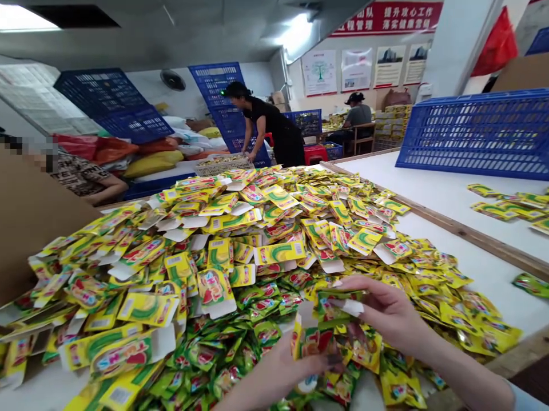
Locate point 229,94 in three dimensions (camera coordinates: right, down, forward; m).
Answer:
(-0.355, -1.215, 1.546)

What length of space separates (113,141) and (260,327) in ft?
9.589

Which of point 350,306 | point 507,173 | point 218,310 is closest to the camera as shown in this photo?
point 350,306

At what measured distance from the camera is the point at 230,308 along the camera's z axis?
380 millimetres

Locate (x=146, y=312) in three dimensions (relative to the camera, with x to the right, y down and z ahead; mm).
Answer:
(-234, 266, 375)

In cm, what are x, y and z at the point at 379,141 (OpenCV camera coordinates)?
(190.2, -153.6, 296.1)

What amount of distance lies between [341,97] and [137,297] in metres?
5.215

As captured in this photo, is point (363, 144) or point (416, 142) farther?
point (363, 144)

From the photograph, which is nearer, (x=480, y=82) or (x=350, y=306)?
(x=350, y=306)

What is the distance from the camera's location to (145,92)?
4224 mm

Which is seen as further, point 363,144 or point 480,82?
point 363,144

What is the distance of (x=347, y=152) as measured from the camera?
303.0 centimetres

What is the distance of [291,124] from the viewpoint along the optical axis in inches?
72.29

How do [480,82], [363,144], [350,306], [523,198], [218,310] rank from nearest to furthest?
[350,306] < [218,310] < [523,198] < [480,82] < [363,144]

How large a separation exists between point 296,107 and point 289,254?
4.714 metres

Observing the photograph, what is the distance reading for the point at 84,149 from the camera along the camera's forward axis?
83.60 inches

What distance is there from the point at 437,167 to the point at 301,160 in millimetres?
1484

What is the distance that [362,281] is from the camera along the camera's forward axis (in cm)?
20.4

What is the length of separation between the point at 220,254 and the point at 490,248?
705mm

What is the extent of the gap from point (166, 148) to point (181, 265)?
2749 mm

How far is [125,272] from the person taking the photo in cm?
42.5

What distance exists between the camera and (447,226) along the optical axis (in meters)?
0.493

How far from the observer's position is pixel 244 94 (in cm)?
154.7
